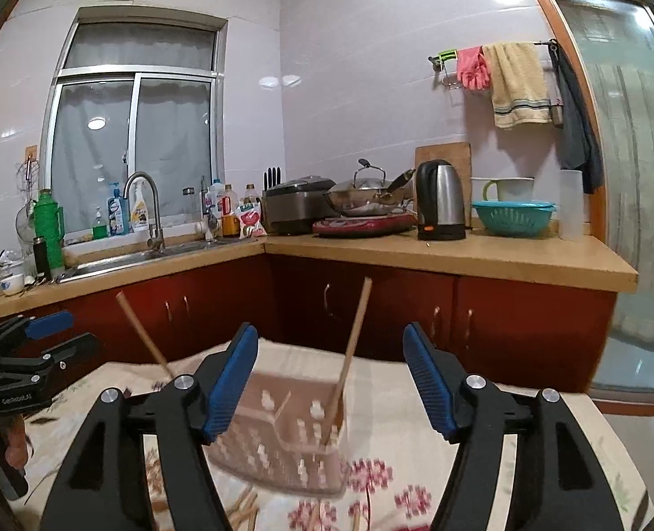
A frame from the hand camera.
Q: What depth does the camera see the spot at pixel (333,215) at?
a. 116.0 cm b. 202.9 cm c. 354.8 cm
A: a
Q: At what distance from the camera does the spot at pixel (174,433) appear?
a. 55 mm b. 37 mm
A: a
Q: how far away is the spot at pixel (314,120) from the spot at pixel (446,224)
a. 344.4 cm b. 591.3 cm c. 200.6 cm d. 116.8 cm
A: d
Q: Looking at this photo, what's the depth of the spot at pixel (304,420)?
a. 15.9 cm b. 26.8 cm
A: b
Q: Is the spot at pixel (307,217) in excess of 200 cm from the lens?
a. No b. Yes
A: a
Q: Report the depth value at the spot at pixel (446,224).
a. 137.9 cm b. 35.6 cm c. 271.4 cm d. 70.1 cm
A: d
